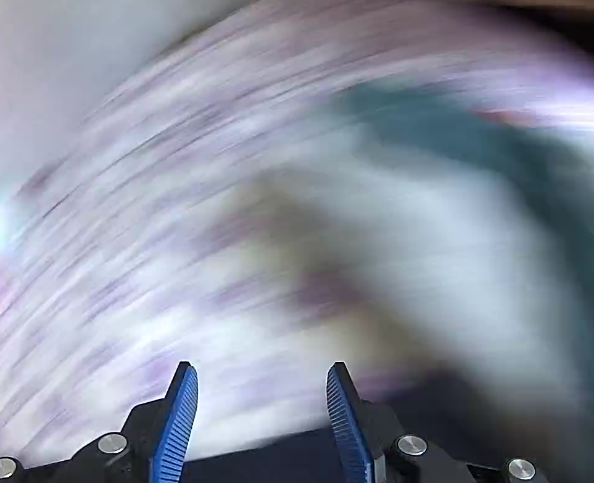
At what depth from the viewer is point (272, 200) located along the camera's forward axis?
0.401m

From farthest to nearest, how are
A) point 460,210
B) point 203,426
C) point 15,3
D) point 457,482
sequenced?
point 15,3, point 203,426, point 460,210, point 457,482

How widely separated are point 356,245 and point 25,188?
81.2 centimetres

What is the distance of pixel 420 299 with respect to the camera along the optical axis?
0.653 ft

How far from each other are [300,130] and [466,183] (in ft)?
0.938

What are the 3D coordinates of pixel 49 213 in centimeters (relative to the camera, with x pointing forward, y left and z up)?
(66.0, 50.6, 6.9)

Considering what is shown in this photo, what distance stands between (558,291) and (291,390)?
186 millimetres

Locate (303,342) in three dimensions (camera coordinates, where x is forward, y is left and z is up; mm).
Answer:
(273, -6, -74)

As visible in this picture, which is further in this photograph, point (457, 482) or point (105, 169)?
point (105, 169)

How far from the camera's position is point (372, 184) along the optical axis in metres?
0.253

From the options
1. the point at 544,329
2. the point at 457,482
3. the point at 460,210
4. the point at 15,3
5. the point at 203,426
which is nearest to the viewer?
the point at 457,482

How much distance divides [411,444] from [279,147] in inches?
16.70

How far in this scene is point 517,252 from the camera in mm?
195

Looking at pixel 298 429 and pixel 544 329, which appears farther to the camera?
pixel 298 429

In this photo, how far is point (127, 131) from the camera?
612 mm

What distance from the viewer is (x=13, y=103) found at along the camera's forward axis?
0.599 m

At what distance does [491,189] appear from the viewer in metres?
0.219

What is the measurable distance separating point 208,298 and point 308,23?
49.4 centimetres

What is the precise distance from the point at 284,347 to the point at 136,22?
0.625 meters

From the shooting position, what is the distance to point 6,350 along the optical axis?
0.438 m

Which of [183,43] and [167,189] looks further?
[183,43]

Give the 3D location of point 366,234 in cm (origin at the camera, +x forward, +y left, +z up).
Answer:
(23.5, -4.4, 0.5)

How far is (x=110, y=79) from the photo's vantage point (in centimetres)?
62.6
